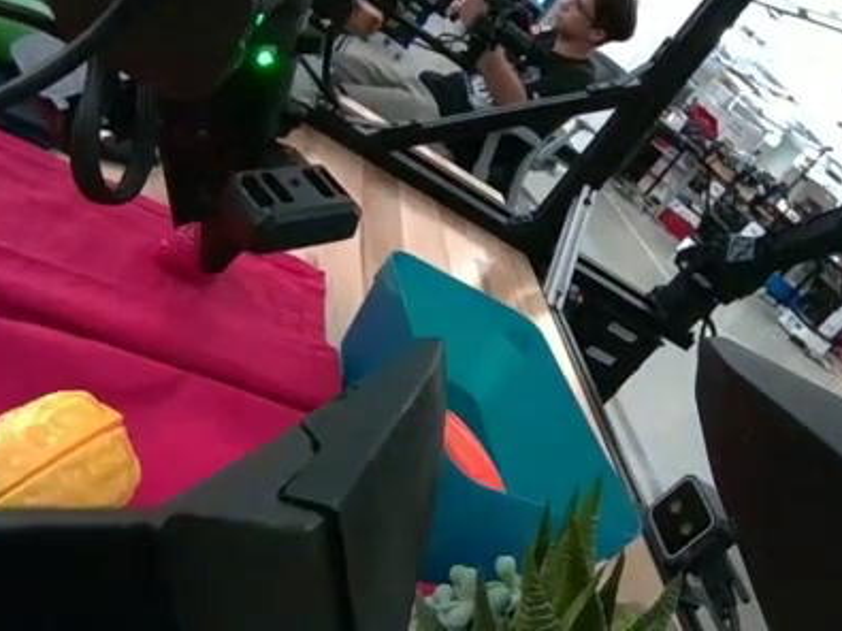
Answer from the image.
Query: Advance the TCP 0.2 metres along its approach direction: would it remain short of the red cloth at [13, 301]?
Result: no
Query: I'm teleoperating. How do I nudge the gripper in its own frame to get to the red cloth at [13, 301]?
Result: 224 millimetres to the left; 62 millimetres down; 166 millimetres forward
